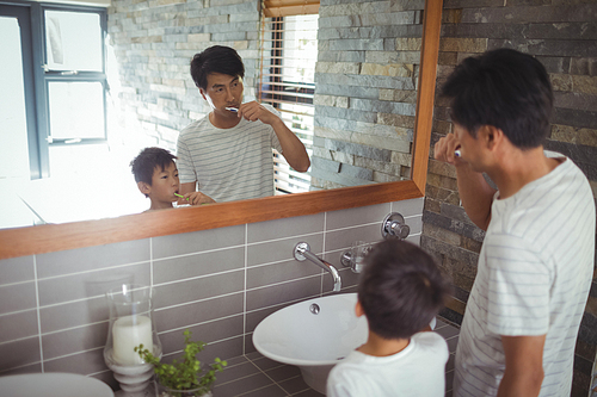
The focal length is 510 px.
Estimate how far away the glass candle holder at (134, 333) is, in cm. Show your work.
Edges: (131, 284), (130, 393)
Actual size ≈ 27.5 cm
Size in the image = √((131 − 130)² + (393 − 284)²) = 109 px
Distance = focal length × actual size ÷ size in the image = 510 × 27.5 ÷ 109 = 128.7 cm
